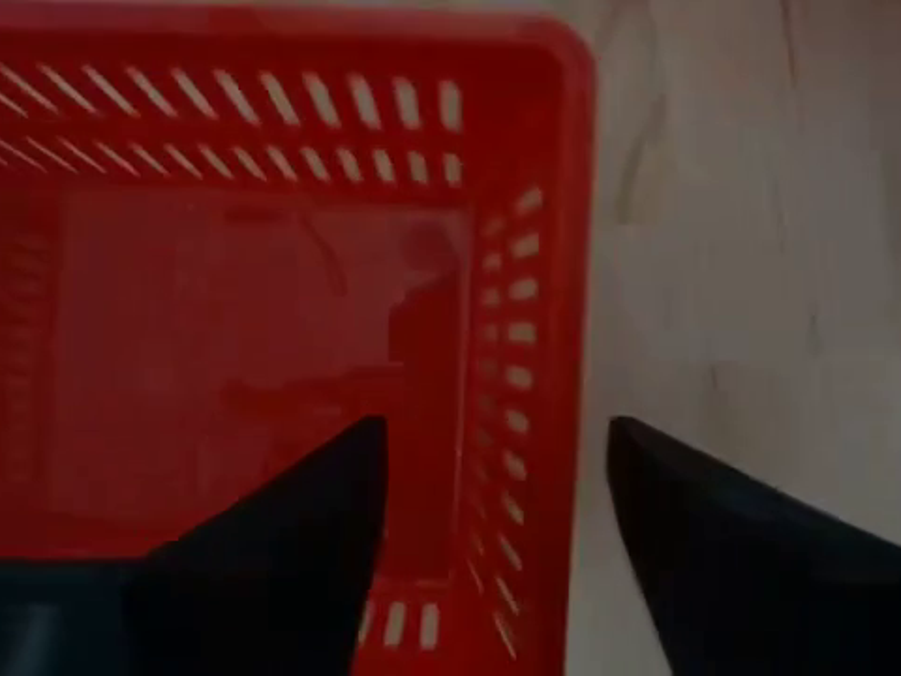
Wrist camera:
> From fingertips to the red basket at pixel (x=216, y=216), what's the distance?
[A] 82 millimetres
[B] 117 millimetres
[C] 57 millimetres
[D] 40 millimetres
A
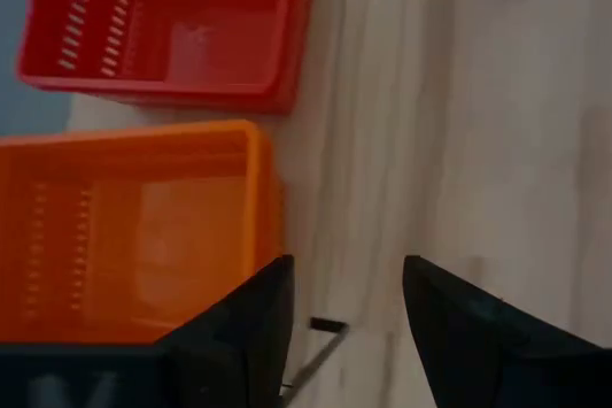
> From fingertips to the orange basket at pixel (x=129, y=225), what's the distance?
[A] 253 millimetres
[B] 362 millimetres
B
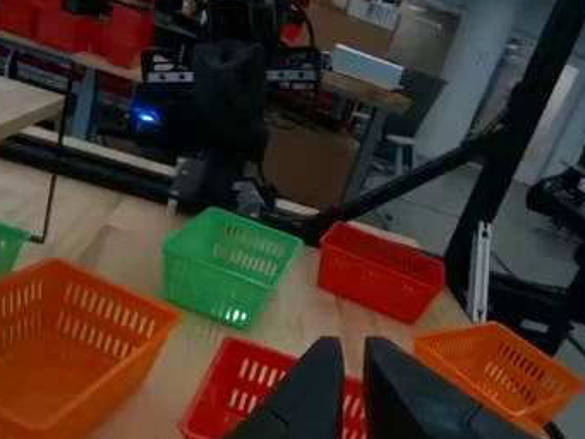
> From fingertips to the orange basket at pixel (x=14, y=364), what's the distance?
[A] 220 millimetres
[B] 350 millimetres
B
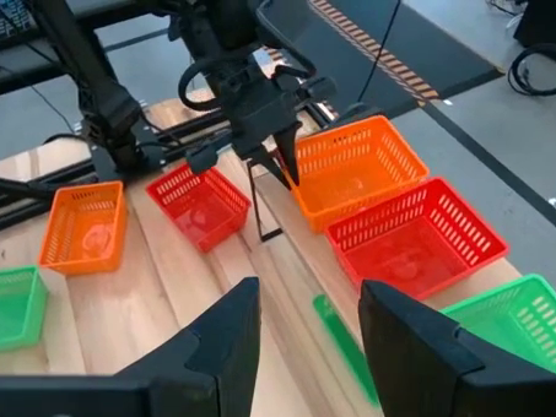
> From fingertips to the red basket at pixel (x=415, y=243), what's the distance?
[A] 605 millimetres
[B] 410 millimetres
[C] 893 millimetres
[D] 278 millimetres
B
